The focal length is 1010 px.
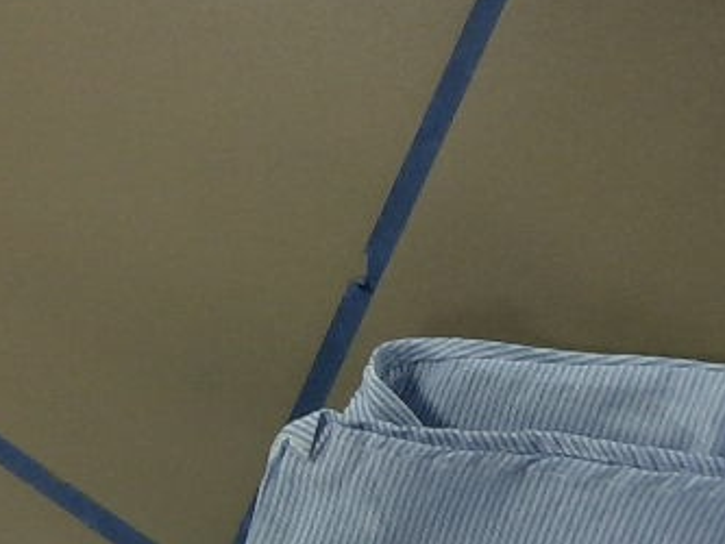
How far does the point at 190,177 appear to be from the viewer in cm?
36.9

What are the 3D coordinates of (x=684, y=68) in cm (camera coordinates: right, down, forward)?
(9.6, -6.1, 29.5)

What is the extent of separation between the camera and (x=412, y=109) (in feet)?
1.090

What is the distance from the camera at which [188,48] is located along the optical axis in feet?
1.214

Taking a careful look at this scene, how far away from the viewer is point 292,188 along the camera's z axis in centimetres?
34.9

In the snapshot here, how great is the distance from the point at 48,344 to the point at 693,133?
250 millimetres

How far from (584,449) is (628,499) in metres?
0.019

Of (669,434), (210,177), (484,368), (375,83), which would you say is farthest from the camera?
(210,177)

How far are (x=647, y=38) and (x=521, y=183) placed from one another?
2.30 inches

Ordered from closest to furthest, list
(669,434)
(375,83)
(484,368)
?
(669,434) < (484,368) < (375,83)

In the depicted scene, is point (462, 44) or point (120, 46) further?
point (120, 46)

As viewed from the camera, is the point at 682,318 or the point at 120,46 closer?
the point at 682,318

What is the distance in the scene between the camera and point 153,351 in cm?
37.4

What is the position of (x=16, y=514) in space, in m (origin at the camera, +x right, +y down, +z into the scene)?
(-0.133, 0.094, 0.400)

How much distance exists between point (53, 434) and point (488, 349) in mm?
180

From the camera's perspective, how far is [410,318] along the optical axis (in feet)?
1.075

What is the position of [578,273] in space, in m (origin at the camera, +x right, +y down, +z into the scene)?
(0.066, 0.000, 0.307)

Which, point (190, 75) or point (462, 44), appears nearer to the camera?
point (462, 44)

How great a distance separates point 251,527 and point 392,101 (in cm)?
15.0

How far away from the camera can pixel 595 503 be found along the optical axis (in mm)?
296

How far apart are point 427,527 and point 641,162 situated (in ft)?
0.435

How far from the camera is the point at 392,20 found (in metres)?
0.337

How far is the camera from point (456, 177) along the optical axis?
12.78 inches
